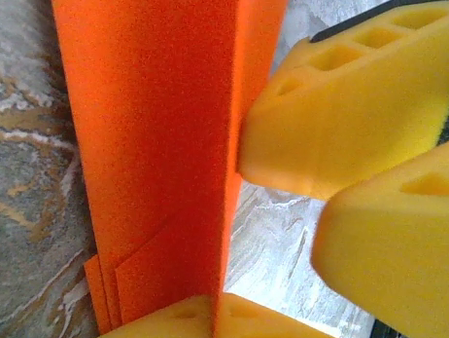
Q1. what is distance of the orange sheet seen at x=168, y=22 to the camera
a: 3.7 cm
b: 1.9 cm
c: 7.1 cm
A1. c

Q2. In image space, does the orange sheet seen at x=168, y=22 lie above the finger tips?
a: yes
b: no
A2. a

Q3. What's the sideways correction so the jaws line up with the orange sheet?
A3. 0.8 cm left.

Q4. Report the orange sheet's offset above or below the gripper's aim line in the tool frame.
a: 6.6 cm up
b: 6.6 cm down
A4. a

